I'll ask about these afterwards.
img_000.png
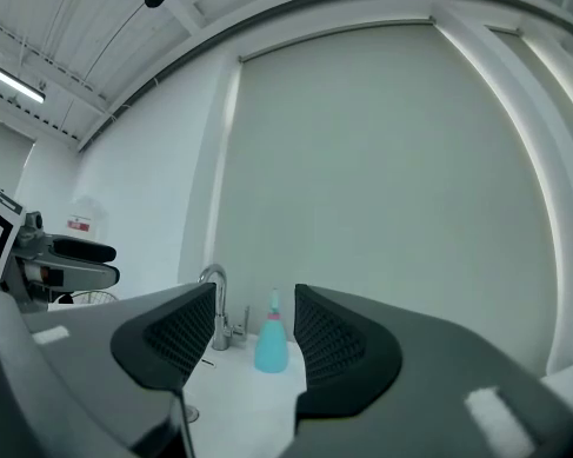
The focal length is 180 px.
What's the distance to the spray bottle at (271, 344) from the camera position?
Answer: The depth is 401 mm.
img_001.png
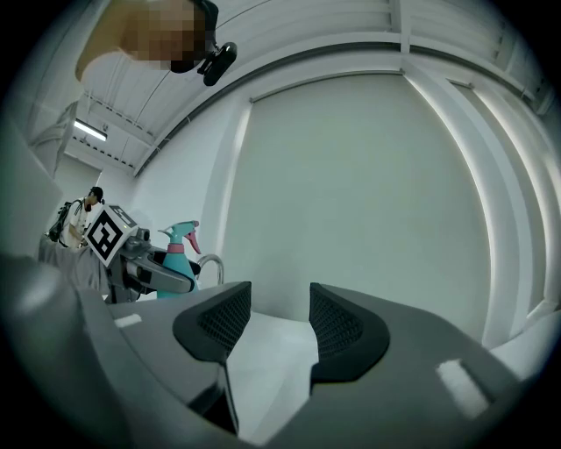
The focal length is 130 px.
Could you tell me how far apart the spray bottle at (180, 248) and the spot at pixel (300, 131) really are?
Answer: The distance is about 880 mm.
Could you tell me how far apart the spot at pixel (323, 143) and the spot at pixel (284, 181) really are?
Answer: Best guess: 317 mm.
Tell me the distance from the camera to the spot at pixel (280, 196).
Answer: It's roughly 680 mm from the lens.
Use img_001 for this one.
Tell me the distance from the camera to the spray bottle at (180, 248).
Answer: Looks like 201 mm.
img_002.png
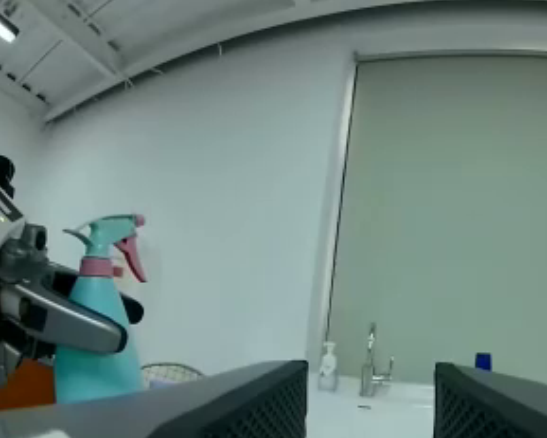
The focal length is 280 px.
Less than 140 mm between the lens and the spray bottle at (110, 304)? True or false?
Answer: false
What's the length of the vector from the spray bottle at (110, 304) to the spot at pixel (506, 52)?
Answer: Just about 1945 mm.
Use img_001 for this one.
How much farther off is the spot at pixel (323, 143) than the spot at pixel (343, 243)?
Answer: 147 mm.
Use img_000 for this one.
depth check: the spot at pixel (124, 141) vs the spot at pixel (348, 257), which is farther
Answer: The more distant is the spot at pixel (124, 141).
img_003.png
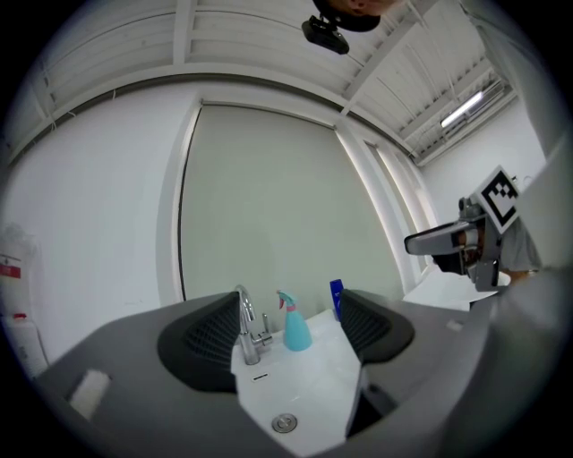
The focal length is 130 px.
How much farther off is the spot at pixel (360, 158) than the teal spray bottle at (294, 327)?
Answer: It's 871 mm deeper.
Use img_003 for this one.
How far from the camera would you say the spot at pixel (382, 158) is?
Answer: Roughly 1804 mm from the viewpoint.
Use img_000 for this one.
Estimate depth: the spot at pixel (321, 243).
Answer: Somewhere near 652 mm.
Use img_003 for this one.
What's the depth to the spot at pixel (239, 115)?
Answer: Looks like 872 mm.
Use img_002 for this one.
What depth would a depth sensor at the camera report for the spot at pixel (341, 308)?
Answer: Around 1162 mm.
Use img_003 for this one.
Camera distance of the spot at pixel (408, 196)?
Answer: The camera is 1566 mm from the spot at pixel (408, 196).
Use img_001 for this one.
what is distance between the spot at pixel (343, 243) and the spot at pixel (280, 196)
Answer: 377 mm
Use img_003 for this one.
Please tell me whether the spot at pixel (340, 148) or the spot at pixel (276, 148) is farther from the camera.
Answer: The spot at pixel (340, 148) is more distant.
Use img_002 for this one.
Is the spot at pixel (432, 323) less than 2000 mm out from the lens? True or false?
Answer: true
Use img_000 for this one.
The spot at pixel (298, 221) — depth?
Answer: Maybe 688 mm.
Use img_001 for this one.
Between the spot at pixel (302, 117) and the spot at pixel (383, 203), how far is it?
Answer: Around 769 mm, point to point.
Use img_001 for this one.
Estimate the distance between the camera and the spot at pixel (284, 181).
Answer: 695 mm, roughly.
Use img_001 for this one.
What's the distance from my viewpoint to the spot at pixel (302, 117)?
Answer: 773 mm.
